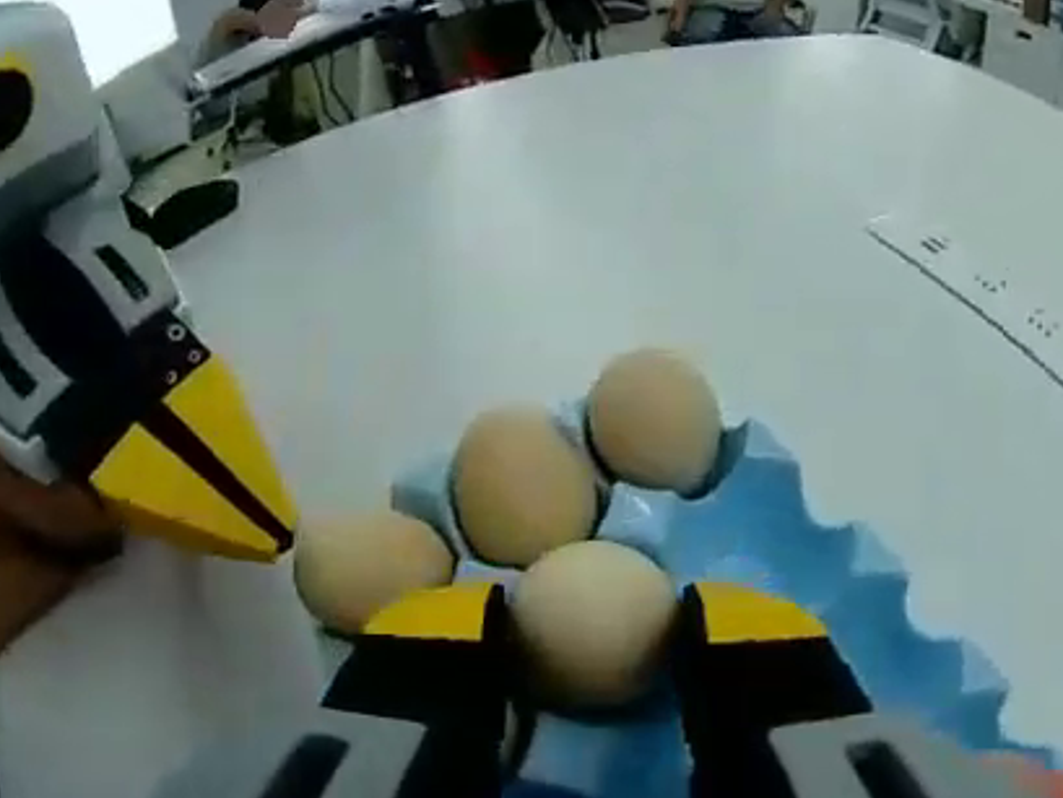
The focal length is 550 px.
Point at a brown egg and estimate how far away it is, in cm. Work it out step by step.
Position in the image: (653, 409)
Opposite edges: (589, 408), (720, 428)
Apparent size = √((720 − 589)² + (428 − 408)²) = 133 px
Real size ≈ 3.9 cm
Distance = focal length × real size ÷ apparent size = 550 × 3.9 ÷ 133 = 16.1 cm
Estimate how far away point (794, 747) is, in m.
0.05
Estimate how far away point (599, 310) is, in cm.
26.1
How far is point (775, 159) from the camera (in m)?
0.37
